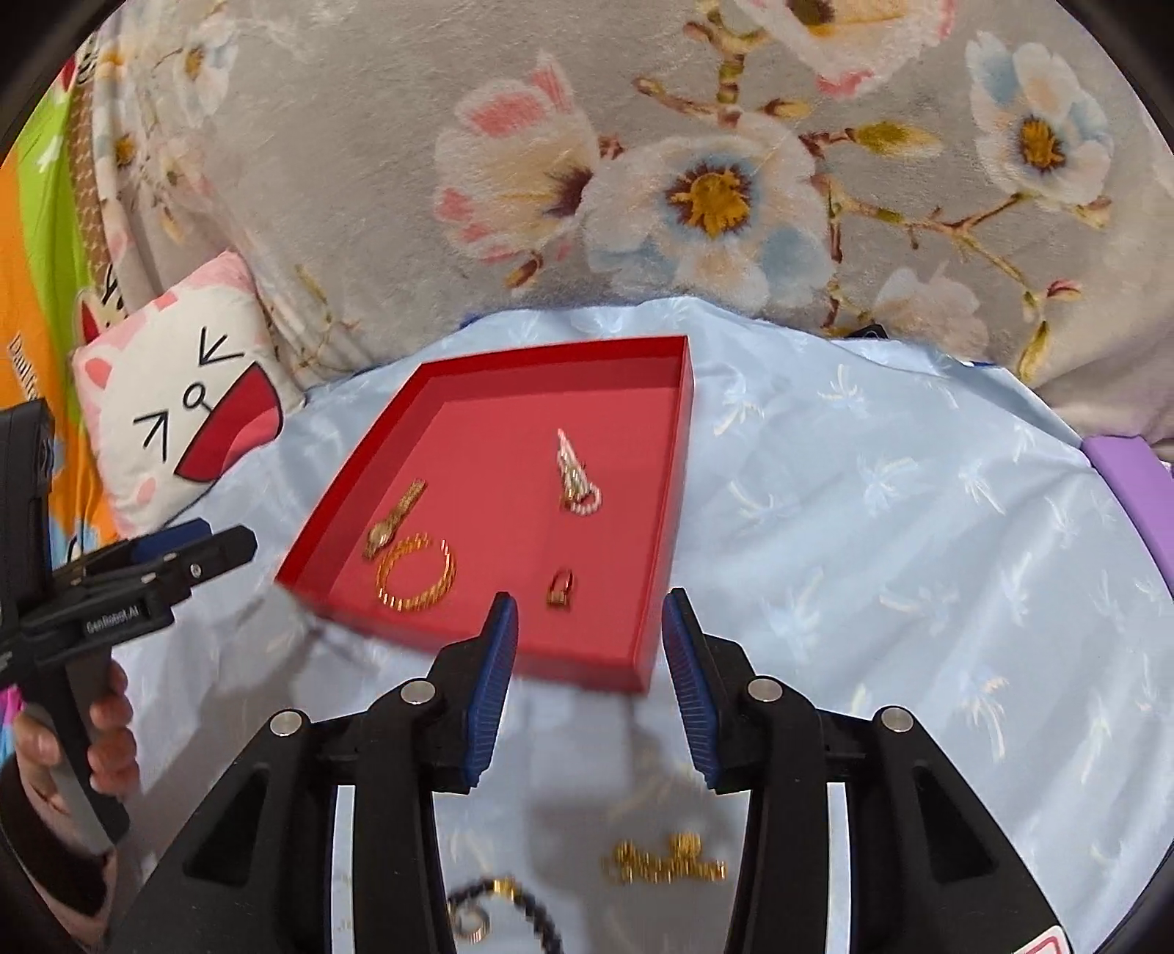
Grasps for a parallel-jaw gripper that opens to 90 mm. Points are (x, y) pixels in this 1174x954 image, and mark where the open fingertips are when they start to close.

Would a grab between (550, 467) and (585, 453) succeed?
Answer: Yes

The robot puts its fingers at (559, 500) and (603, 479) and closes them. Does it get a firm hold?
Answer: No

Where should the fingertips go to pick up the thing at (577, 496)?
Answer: [[547, 487], [596, 461]]

